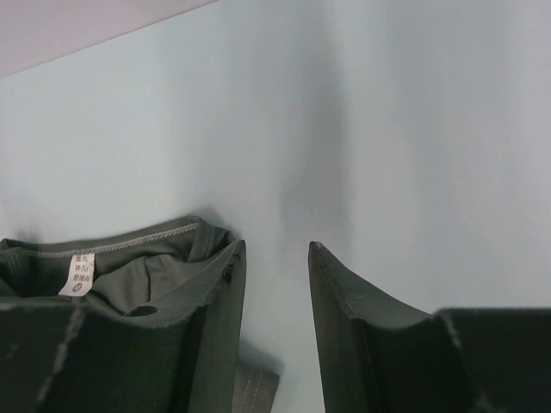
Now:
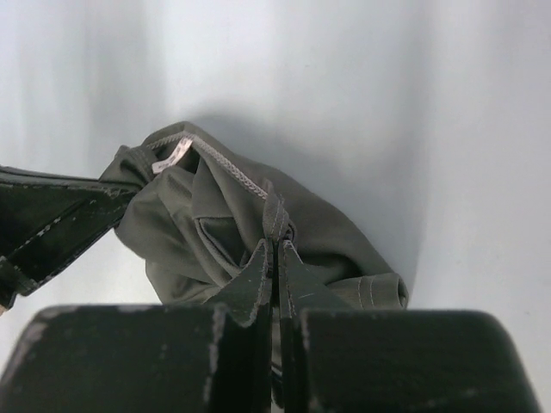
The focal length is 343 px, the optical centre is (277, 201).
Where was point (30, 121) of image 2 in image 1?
out of view
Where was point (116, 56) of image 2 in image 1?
out of view
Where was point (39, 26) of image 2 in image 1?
out of view
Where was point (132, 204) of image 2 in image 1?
out of view
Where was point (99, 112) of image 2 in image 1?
out of view
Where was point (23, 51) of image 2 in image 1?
out of view
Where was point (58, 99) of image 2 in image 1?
out of view
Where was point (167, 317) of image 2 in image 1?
on the gripper
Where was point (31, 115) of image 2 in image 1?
out of view
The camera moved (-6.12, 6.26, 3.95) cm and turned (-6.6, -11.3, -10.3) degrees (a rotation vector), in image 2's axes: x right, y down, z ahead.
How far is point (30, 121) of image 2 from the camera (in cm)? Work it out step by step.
In image 1: out of view, so can't triangulate
Depth by eye ≈ 37.7 cm
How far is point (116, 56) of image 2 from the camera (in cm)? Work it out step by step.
In image 1: out of view, so can't triangulate
Depth by eye ≈ 30.4 cm
